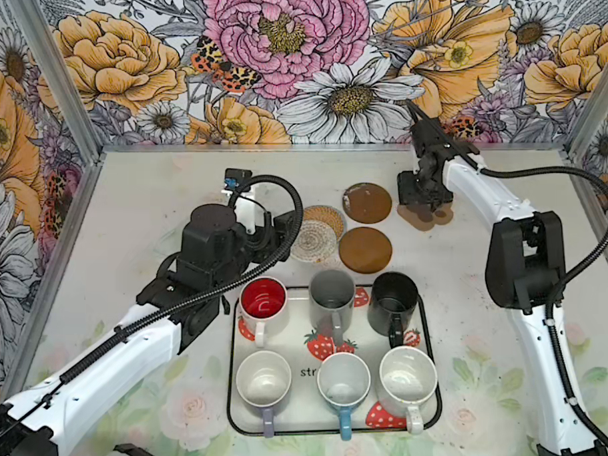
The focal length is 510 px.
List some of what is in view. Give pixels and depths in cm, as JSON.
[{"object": "white mug purple handle", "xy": [263, 378], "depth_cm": 86.6}, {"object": "grey mug", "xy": [331, 292], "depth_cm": 86.2}, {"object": "white mug blue handle", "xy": [344, 381], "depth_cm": 86.1}, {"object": "black mug", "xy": [393, 300], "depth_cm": 94.8}]
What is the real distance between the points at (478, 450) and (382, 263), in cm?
37.2
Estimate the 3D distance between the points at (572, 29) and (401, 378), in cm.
78.5
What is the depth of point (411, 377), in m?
0.86
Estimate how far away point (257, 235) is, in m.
0.72
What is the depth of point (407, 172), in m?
1.05
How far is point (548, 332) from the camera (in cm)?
68.5
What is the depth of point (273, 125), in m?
1.25
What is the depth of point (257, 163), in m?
1.23
